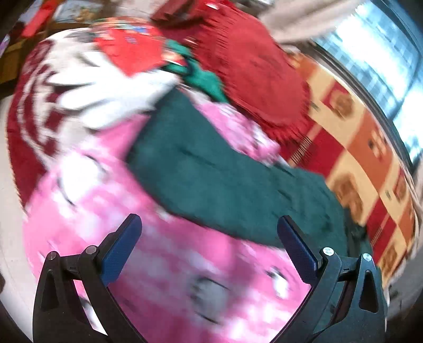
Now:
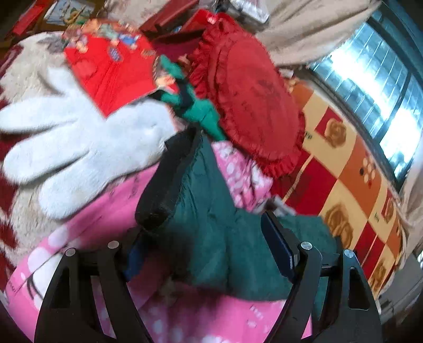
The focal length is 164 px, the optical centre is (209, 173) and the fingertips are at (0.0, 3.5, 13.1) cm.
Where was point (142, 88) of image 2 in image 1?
[153, 61]
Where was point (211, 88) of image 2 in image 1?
[213, 62]
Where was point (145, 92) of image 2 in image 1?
[155, 64]
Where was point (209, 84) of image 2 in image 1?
[212, 58]
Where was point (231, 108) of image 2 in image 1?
[233, 77]
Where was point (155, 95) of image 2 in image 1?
[166, 67]
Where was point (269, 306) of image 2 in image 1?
[265, 250]
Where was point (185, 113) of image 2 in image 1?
[191, 80]
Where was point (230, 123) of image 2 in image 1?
[232, 89]
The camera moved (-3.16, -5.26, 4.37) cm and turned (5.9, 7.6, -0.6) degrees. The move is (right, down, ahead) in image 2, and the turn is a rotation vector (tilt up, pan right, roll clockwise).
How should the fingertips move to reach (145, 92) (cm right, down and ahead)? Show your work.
In image 1: (155, 64)
Lens distortion: too large to triangulate
Depth by eye ≈ 14.7 cm
Right of the camera ≈ -6.8 cm
Down from the camera ≈ -8.5 cm
Offset = (right, down, depth) - fingertips = (-6.8, -8.5, 14.7) - (0.0, 3.5, 13.1) = (-6.8, -12.0, 1.6) cm
Between the fingers? no
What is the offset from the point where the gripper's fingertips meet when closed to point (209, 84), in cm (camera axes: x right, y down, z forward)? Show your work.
In image 1: (212, 58)
Lens distortion: too large to triangulate
Depth by eye ≈ 28.4 cm
Right of the camera ≈ 0.0 cm
Down from the camera ≈ -17.3 cm
Offset = (right, down, depth) - fingertips = (0.0, -17.3, 28.4) - (0.0, 3.5, 13.1) = (0.0, -20.8, 15.3) cm
Between the fingers? no
